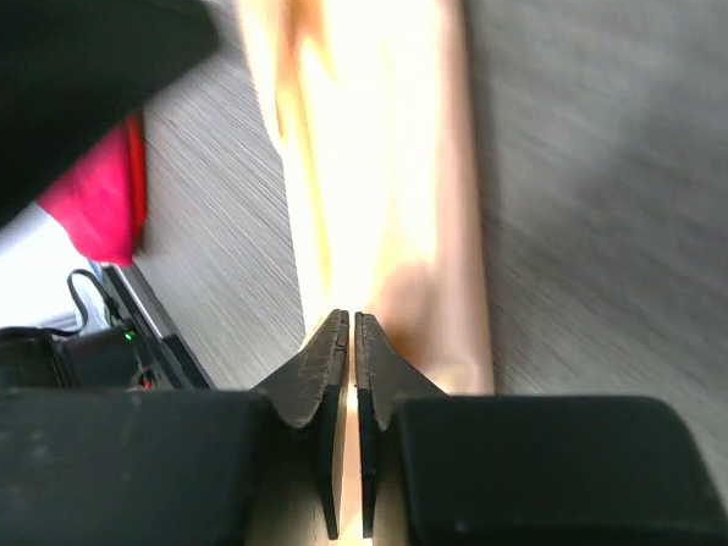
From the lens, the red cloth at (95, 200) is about 35.8 cm away.
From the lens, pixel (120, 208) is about 35.1 cm away.
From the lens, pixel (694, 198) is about 9.8 cm away.
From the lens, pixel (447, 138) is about 13.2 cm away.
